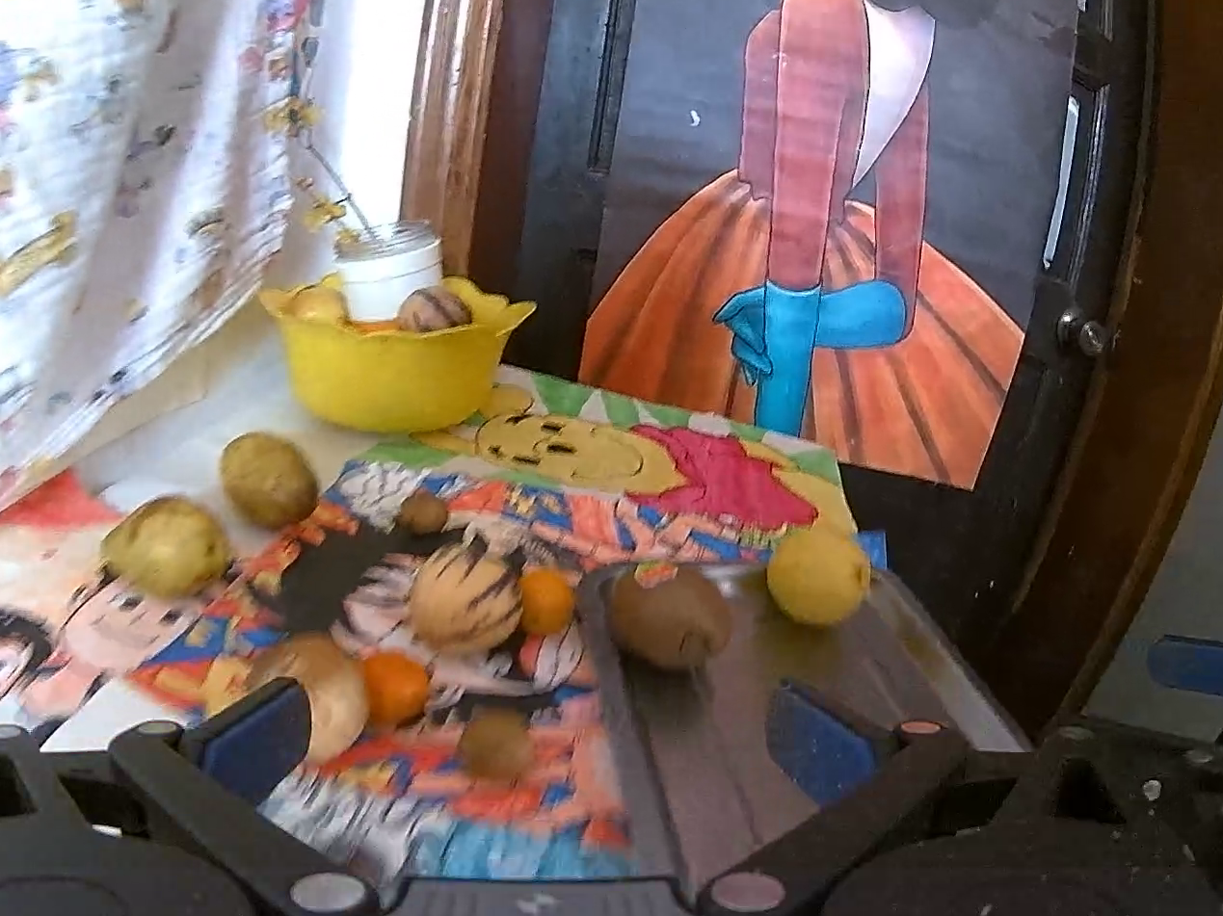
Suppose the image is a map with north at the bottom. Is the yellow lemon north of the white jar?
Yes

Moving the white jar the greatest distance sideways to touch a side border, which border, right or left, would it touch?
Right

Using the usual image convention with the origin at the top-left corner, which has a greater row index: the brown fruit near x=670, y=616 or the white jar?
The brown fruit

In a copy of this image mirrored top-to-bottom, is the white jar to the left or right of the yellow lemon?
Left

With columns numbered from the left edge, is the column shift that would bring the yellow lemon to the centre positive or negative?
Negative

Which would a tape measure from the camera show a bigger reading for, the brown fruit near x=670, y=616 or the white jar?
The white jar

